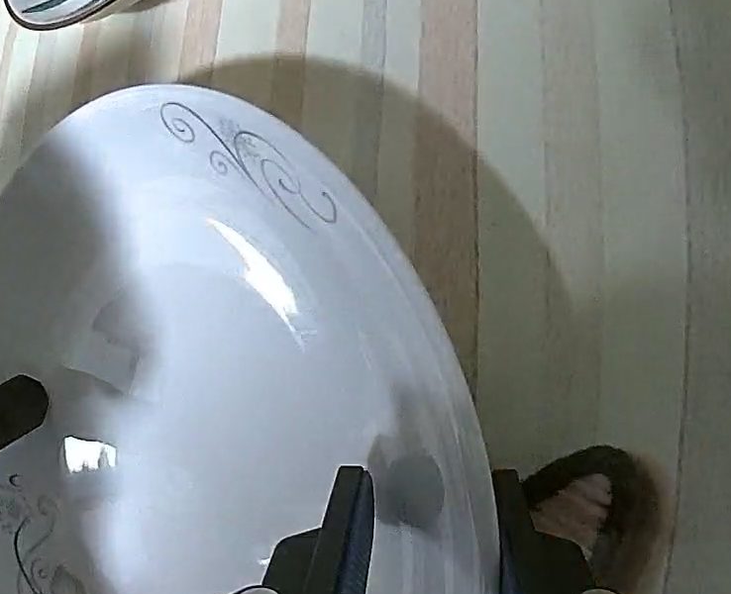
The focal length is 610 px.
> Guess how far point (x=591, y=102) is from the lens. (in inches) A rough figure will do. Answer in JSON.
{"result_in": 4}
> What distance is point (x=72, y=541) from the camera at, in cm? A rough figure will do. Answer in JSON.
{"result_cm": 18}
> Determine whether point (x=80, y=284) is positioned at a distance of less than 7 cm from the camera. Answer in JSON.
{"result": false}
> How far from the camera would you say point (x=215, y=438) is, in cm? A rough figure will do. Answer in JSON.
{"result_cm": 15}
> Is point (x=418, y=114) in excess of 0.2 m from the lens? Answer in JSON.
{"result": false}
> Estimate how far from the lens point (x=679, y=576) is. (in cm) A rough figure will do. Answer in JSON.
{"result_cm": 10}
